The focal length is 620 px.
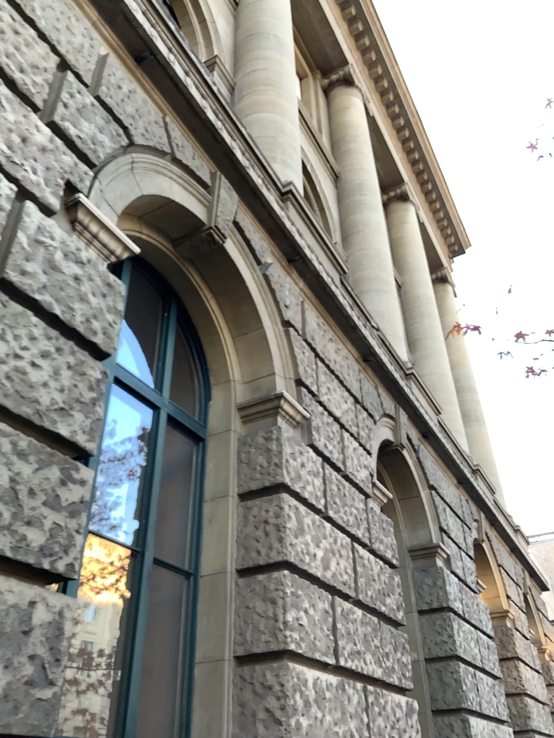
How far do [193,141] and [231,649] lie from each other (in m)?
3.38

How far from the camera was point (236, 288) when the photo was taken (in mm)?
4770

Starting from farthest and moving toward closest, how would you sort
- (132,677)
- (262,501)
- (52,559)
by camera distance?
(262,501), (132,677), (52,559)

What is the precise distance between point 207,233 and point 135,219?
60 cm

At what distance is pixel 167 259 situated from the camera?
14.8ft

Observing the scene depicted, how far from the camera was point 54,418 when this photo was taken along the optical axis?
7.97 feet

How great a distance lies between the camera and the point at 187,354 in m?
4.67

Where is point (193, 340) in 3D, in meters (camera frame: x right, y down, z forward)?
(-0.64, -0.17, 4.80)

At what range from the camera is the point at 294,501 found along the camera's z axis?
171 inches

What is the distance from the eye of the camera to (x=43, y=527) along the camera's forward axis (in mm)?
2219

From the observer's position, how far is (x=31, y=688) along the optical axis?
200 centimetres

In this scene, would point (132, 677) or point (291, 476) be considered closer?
point (132, 677)

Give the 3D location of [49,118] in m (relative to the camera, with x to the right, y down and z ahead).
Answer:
(-1.11, -1.19, 3.02)

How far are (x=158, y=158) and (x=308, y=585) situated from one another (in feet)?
9.72

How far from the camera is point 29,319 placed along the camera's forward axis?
247cm

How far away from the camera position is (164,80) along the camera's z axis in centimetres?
416

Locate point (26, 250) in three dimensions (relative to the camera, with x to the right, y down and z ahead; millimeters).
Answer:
(-1032, -458, 2553)

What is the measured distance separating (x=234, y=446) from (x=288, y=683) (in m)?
1.56

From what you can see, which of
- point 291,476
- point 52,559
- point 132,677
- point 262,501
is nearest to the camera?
point 52,559

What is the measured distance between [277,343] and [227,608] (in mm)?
2024

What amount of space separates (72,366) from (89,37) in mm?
2174

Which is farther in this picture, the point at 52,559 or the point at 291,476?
the point at 291,476
